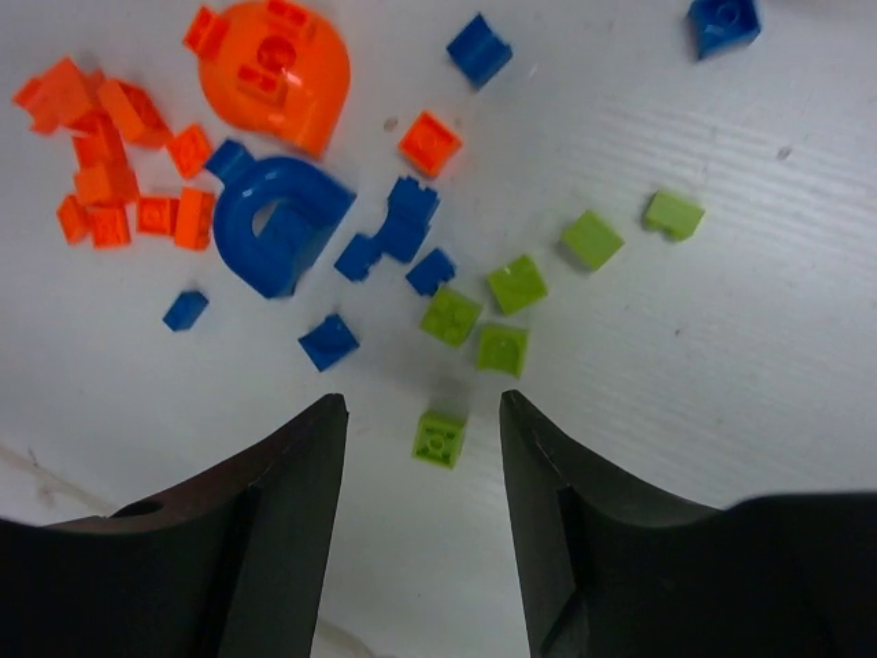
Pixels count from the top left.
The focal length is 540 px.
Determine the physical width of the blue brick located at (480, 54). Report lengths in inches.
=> 0.7 inches.
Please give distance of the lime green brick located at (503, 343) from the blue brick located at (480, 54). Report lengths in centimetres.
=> 9.7 centimetres.
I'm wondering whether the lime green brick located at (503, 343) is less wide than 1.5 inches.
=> Yes.
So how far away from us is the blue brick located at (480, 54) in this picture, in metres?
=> 0.179 metres.
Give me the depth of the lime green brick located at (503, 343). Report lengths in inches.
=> 7.3 inches.
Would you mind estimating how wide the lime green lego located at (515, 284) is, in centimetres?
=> 1.7 centimetres.
